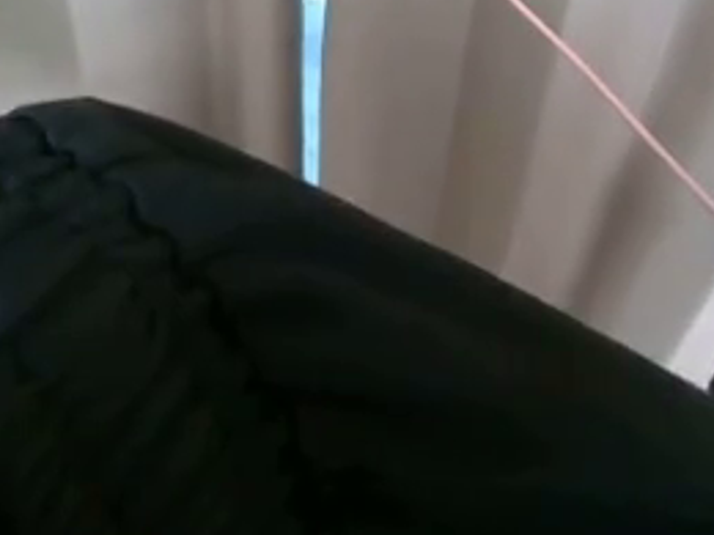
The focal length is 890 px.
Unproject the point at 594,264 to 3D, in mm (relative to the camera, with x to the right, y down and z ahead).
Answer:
(233, -4, 871)

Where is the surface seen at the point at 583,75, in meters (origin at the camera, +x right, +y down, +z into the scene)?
(0.177, -0.150, 0.680)

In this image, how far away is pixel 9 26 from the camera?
792 mm

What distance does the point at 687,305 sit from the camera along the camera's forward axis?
2.791 feet

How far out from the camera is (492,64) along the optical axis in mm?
699

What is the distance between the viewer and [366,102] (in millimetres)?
774

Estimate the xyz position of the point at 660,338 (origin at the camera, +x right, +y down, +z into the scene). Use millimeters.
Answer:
(309, 72, 909)

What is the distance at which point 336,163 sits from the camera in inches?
33.46

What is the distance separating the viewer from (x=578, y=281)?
0.897 meters

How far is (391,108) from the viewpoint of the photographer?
77.4cm

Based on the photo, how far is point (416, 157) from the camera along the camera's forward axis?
2.691 ft

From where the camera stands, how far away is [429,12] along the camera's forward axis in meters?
0.674
